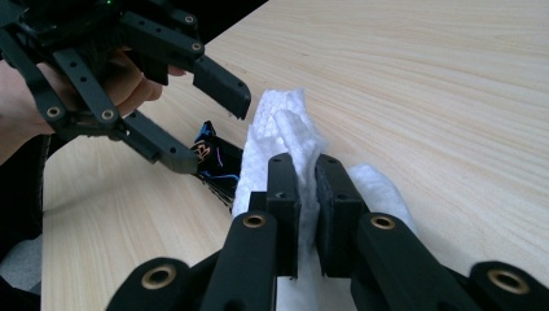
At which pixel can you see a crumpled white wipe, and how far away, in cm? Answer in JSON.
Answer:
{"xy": [285, 130], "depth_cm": 12.1}

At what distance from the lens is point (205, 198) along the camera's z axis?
23.6 centimetres

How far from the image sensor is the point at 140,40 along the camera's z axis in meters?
0.169

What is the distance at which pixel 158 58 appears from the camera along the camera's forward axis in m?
0.177

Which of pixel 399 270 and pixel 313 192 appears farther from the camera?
pixel 313 192

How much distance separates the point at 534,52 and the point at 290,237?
249mm

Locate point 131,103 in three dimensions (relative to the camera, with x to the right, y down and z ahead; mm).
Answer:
(-107, -40, 211)

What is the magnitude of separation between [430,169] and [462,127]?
40 mm

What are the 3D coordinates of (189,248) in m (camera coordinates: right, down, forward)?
(-0.062, 0.068, 0.207)

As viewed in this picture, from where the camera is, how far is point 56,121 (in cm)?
13.0

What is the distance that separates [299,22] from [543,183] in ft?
1.109

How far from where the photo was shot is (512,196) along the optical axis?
149 mm

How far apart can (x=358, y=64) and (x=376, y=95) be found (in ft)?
0.184

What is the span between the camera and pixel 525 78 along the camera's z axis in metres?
0.195

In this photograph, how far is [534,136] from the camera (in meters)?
0.166

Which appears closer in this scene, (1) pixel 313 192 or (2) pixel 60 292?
(1) pixel 313 192

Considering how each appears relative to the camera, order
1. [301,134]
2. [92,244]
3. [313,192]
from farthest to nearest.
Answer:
[92,244]
[301,134]
[313,192]

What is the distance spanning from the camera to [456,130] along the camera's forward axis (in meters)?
0.188
